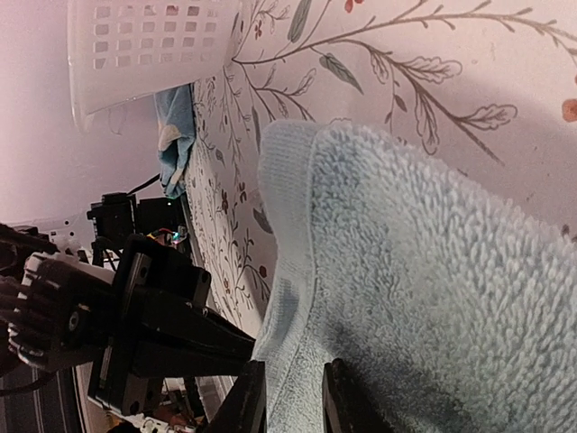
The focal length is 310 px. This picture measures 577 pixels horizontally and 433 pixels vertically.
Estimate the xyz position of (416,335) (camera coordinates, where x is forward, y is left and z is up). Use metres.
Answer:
(0.065, -0.030, -0.029)

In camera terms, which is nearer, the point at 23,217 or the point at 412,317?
the point at 412,317

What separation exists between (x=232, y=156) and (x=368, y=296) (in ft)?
0.538

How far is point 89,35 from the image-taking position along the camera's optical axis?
0.121 metres

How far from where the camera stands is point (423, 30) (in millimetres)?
66

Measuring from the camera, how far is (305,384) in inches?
4.23

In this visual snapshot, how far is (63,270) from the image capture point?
7.5cm

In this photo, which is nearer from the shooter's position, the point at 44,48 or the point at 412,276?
the point at 412,276

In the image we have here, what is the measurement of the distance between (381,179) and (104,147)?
653mm

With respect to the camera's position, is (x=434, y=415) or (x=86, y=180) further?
(x=86, y=180)

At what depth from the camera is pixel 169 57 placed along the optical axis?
168mm

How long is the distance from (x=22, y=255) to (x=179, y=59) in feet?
0.499

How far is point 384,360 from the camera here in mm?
75

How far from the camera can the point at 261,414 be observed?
73mm

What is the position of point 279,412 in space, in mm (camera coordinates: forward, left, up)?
(119, 5, -90)

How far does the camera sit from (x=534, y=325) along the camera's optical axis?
0.039 m

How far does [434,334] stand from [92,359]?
12.6 cm

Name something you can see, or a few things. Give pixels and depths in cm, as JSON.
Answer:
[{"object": "white basket", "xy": [144, 45], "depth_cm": 15.1}]
